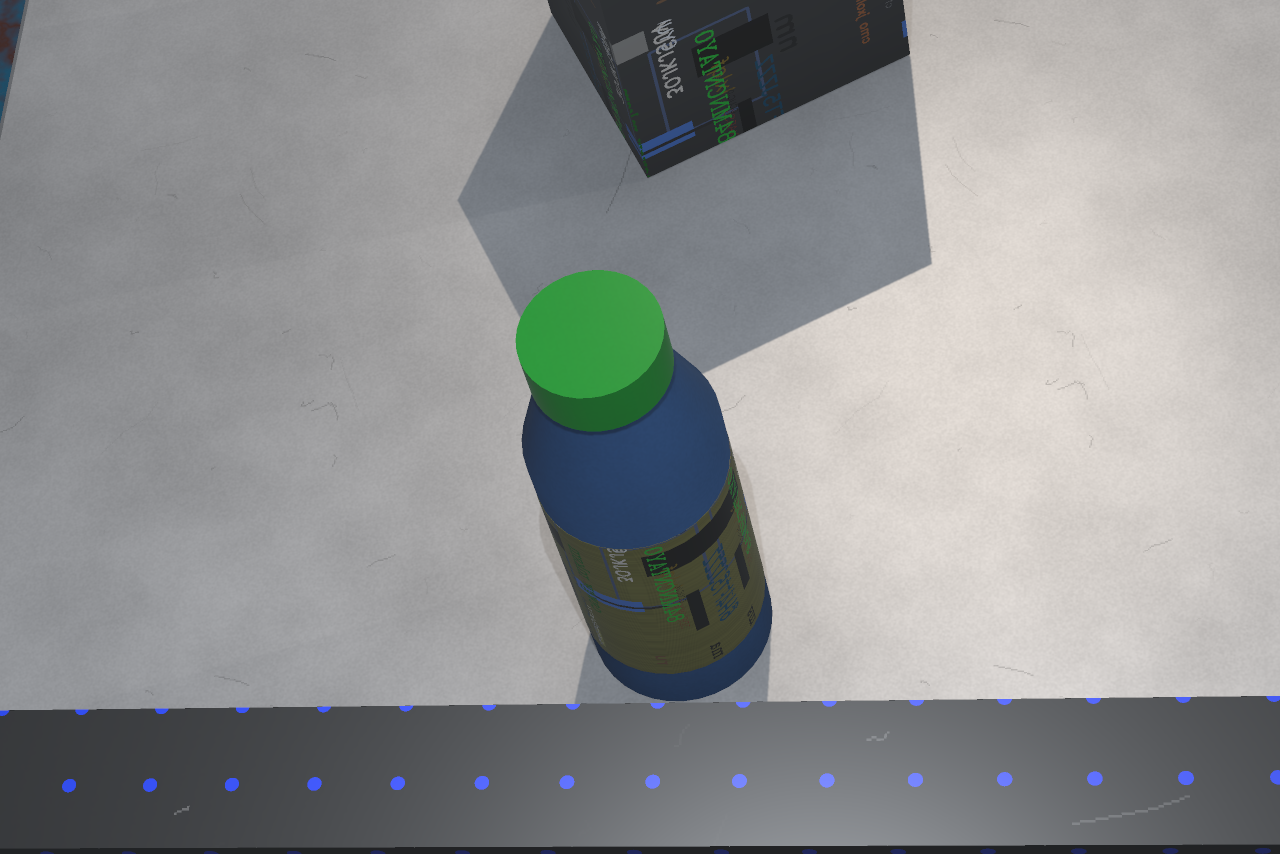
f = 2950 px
Give the depth of the bottle seen at column 640, row 489 relative to the camera. Answer: Maybe 24 inches.
Give the depth of the spot at column 678, row 142 relative to the camera. Answer: Maybe 30 inches.
Give the depth of the spot at column 396, row 365 relative to the camera. Answer: Maybe 29 inches.
Give the depth of the spot at column 696, row 355 relative to the camera. Answer: Maybe 29 inches.
Give the depth of the spot at column 659, row 518 relative to the camera. Answer: Maybe 24 inches.
Give the depth of the spot at column 813, row 735 relative to the camera. Answer: Maybe 15 inches.
Please verify whether the lens is less than 10 inches from the spot at column 762, row 581. Yes or no? Answer: no
